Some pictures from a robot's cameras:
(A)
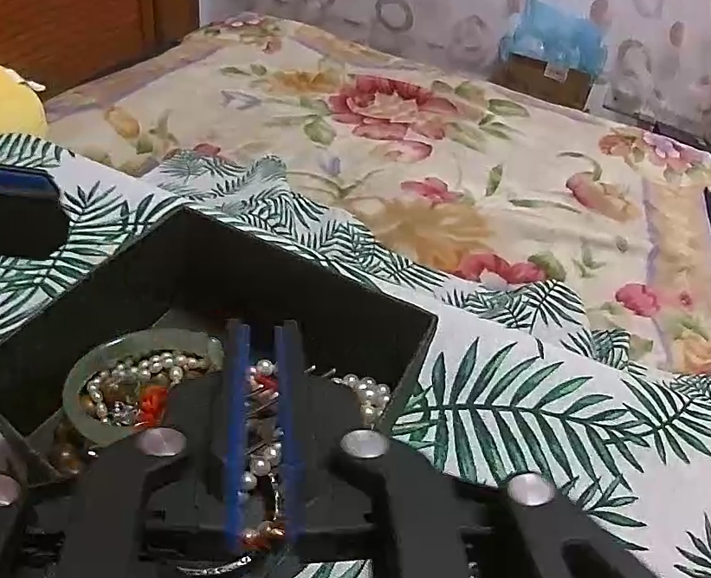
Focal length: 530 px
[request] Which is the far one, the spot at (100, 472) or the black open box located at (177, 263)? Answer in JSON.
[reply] {"result": "black open box located at (177, 263)"}
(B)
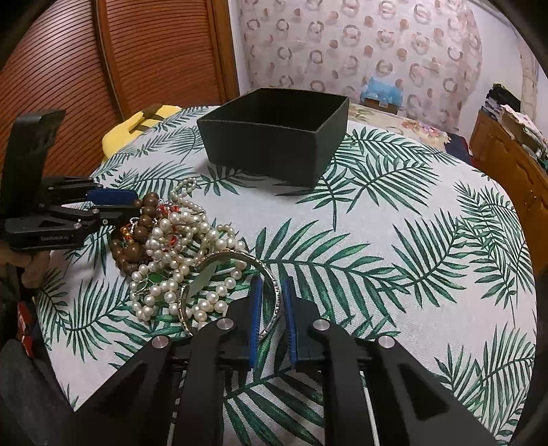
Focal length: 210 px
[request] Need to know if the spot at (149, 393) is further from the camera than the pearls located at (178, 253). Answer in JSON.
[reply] {"result": false}
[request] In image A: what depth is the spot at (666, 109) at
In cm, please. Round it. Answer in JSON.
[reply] {"result_cm": 166}
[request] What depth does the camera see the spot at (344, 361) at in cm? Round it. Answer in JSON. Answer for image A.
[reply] {"result_cm": 23}
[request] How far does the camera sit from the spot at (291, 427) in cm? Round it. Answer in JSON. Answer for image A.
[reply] {"result_cm": 9}
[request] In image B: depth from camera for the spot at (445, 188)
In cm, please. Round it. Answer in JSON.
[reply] {"result_cm": 18}
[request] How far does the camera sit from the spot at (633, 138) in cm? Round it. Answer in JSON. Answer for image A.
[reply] {"result_cm": 110}
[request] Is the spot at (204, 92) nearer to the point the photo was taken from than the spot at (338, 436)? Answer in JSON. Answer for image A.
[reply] {"result": false}
